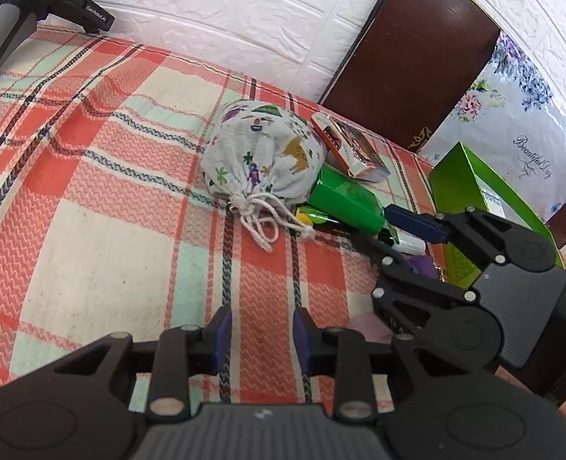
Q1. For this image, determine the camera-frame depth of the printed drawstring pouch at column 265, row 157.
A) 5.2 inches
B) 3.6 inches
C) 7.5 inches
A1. C

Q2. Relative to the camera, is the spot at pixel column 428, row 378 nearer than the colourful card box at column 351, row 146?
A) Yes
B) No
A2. A

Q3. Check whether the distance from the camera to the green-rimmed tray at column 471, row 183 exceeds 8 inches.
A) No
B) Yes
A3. B

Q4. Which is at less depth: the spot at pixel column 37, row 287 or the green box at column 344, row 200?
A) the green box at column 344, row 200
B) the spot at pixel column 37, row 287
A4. B

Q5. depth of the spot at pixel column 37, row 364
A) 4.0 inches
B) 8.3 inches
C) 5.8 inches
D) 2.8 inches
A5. A

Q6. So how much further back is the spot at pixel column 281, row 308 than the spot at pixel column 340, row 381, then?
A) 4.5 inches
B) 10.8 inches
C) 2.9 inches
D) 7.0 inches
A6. A

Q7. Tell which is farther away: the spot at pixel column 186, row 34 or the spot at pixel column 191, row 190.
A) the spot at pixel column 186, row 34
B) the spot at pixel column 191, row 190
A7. A

